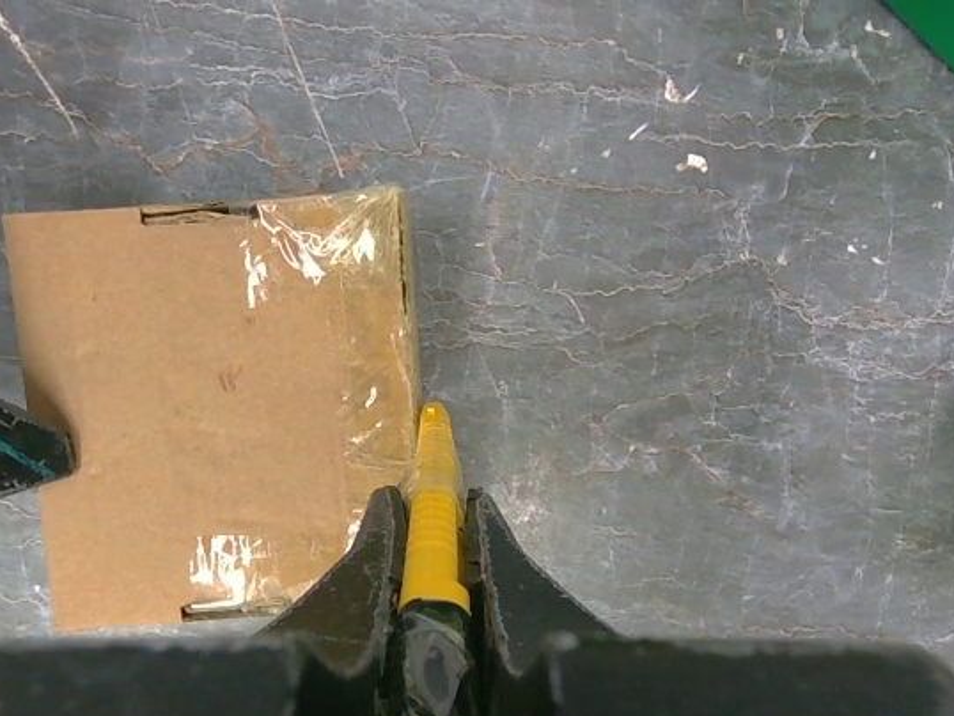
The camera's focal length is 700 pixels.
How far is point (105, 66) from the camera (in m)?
0.23
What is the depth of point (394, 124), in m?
0.23
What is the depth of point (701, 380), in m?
0.25
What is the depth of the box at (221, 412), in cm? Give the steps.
True size ≈ 10.7 cm
Edges: (204, 204), (238, 612)
Size in pixels = √((238 − 204)² + (612 − 204)²) = 409 px
Depth = focal length × true size ÷ size in pixels = 700 × 10.7 ÷ 409 = 18.3 cm
